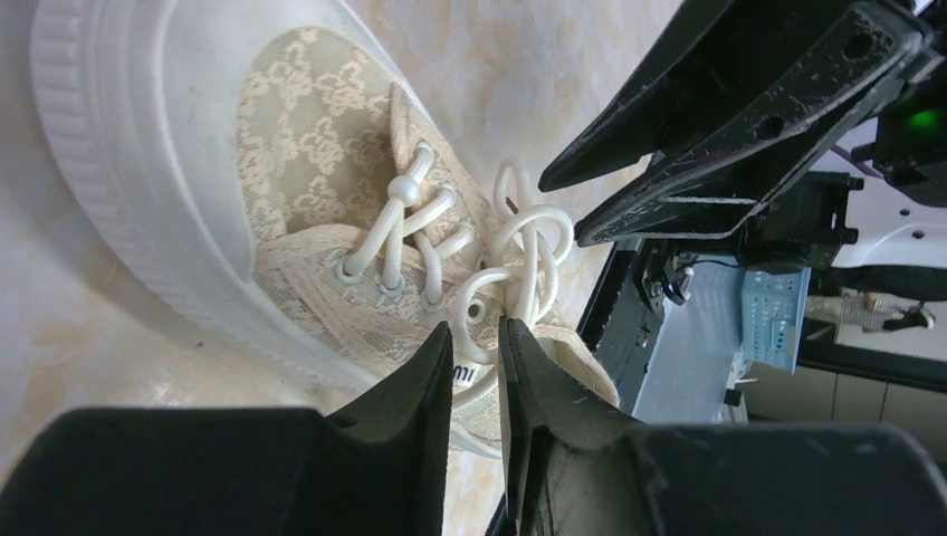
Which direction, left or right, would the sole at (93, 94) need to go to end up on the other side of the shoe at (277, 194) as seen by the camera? right
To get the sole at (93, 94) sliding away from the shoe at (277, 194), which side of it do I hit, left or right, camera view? right
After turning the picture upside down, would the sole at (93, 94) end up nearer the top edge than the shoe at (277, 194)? no
